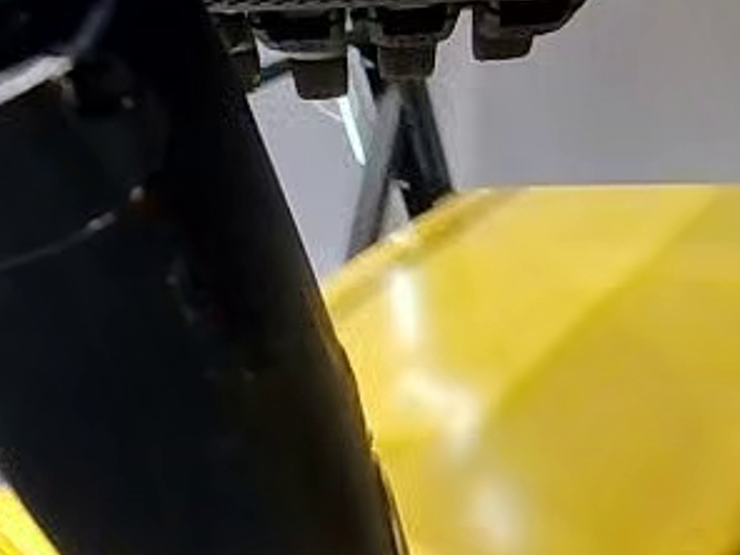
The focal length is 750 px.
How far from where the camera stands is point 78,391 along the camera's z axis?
0.06m

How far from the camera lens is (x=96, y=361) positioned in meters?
0.06

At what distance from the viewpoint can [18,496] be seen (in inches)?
2.73

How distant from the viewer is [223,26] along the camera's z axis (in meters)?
0.11

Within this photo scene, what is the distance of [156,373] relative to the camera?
62mm

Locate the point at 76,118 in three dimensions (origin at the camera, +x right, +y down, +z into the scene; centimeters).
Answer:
(-2.2, -1.2, 5.5)

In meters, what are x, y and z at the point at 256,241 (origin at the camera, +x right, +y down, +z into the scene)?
(-0.010, -0.003, 0.065)

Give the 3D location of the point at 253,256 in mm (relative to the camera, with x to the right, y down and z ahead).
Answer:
(-10, -2, 65)

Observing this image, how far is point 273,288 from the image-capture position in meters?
0.07

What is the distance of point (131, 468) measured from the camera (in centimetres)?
6.6

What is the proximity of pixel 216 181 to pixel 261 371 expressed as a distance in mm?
18

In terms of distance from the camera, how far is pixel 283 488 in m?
0.07

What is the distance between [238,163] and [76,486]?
1.27 inches

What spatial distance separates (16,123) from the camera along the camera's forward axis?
5.3 centimetres
